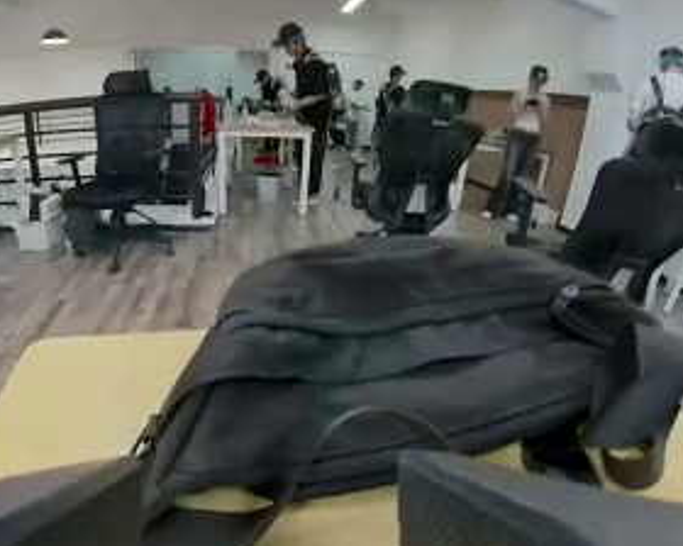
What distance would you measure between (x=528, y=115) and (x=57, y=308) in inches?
176.29

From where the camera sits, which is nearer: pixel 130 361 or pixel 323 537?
pixel 323 537

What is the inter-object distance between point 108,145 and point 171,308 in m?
1.319

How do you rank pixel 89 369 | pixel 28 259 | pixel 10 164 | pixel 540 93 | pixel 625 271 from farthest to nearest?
pixel 540 93
pixel 10 164
pixel 28 259
pixel 625 271
pixel 89 369

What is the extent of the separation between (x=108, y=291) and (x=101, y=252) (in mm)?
616

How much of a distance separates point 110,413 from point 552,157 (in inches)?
197.65

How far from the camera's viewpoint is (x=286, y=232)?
288.8 centimetres

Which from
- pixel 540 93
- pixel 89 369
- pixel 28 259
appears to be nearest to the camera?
pixel 89 369

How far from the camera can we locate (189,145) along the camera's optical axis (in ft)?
8.520

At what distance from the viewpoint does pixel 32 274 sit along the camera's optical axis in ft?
5.889

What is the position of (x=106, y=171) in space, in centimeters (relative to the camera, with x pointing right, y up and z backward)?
(-156.0, 70.1, -211.6)

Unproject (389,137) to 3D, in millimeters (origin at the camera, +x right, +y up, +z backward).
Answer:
(254, 697, -1850)

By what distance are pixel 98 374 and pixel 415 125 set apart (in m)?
1.806

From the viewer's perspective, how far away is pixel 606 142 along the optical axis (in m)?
3.266

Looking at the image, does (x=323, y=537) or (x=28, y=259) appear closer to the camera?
(x=323, y=537)

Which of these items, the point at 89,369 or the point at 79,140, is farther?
the point at 79,140

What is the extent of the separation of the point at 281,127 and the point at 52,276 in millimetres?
2190

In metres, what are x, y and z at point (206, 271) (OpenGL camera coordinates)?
(-0.818, 0.010, -2.122)

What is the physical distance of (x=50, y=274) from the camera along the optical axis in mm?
1829

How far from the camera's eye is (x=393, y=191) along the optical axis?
2088mm

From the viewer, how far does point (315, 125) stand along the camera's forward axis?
3362 millimetres

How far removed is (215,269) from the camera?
2175 millimetres

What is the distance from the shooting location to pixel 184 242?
2482mm
